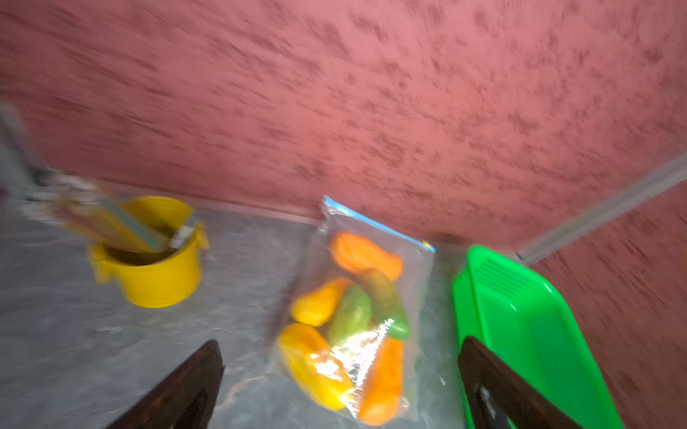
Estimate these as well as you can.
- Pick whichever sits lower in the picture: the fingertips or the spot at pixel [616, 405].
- The spot at pixel [616, 405]
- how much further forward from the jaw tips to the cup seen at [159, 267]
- 0.150 metres
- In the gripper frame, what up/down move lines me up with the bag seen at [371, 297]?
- Down: 0.200 metres
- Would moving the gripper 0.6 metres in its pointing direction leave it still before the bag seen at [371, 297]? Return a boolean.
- False
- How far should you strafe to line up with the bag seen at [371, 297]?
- Right: 0.050 metres
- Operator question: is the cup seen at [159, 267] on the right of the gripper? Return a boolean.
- False
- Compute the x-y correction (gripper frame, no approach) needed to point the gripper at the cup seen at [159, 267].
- Left: 0.201 metres / down: 0.084 metres
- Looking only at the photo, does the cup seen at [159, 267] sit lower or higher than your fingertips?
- Higher
